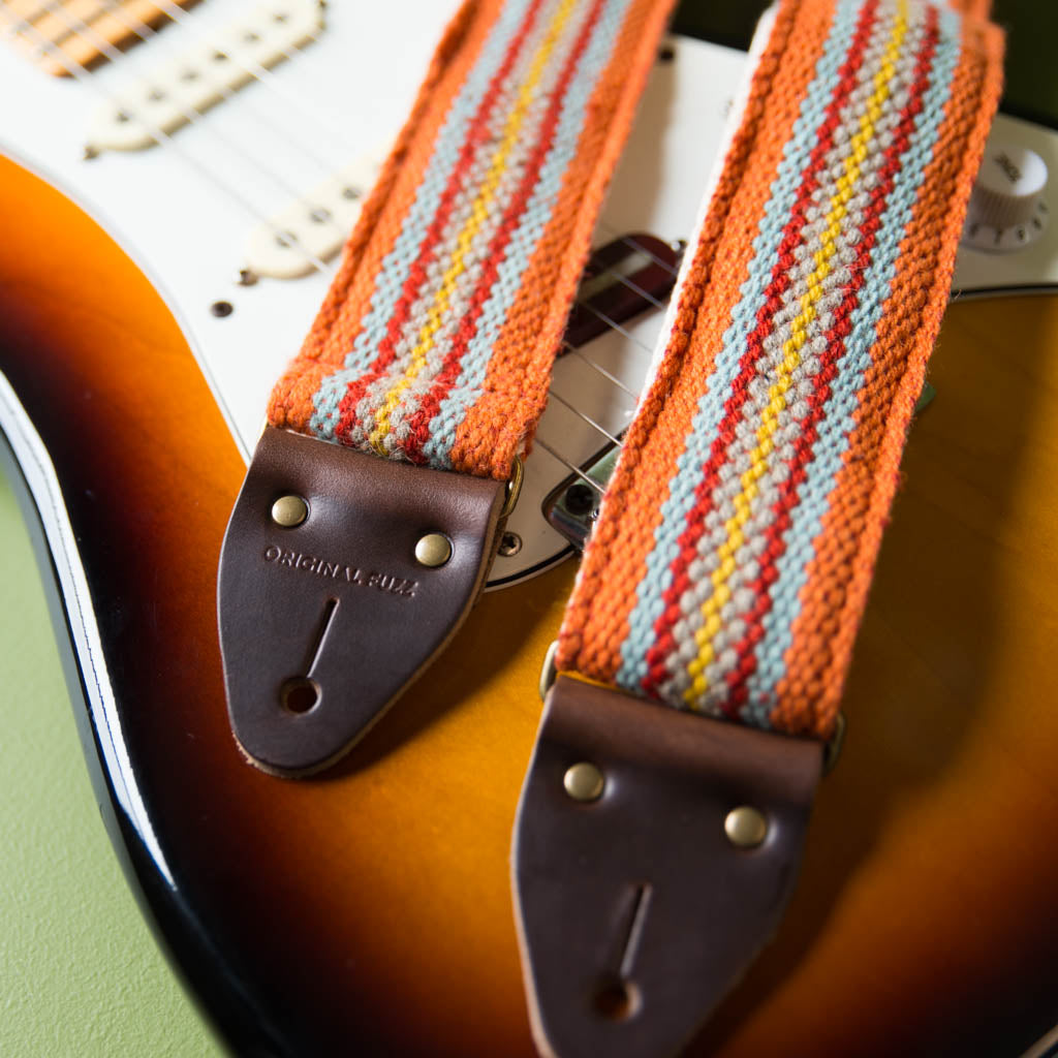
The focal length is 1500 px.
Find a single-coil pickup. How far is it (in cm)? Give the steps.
Pixel: (311, 224)
Opposite edges: (253, 275), (384, 156)
Size in the image = √((384 - 253)² + (275 - 156)²) = 177 px
Physical size ≈ 4.7 cm
Depth = focal length × physical size / size in the image = 1500 × 4.7 / 177 = 39.8 cm
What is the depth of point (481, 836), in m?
0.32
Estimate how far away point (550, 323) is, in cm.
36.2
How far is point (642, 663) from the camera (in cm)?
30.9
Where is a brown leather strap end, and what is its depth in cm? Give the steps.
Pixel: (342, 591)
Opposite edges: (253, 759), (408, 465)
Size in the image = √((408 - 253)² + (759 - 465)²) = 332 px
Physical size ≈ 7.3 cm
Depth = focal length × physical size / size in the image = 1500 × 7.3 / 332 = 33.0 cm
